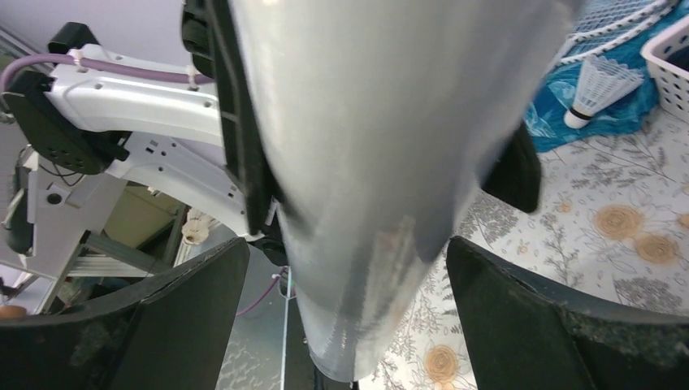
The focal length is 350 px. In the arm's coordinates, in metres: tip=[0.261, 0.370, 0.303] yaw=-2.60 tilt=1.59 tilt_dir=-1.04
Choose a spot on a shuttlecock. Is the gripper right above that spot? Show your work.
Shuttlecock: pixel (608, 80)
Going straight down, the gripper lands at: (537, 384)
Error right in the picture ~ 0.177 m
Error up in the picture ~ 0.252 m
Picture right, in the arm's axes = (cos(yaw), sin(yaw)) = (cos(-2.60), sin(-2.60)) = (-0.857, -0.516)
Picture up, in the arm's axes = (-sin(yaw), cos(yaw)) = (0.516, -0.857)
Move = error right * picture right + error up * picture up = 0.177 * (-0.857, -0.516) + 0.252 * (0.516, -0.857) = (-0.022, -0.307) m
Goal = tip + move = (0.261, 0.370) + (-0.022, -0.307) = (0.239, 0.063) m
Length of the move = sqrt((-0.022)**2 + (-0.307)**2) = 0.308 m
Lined up (within 0.02 m)? 0.308 >= 0.02, so no
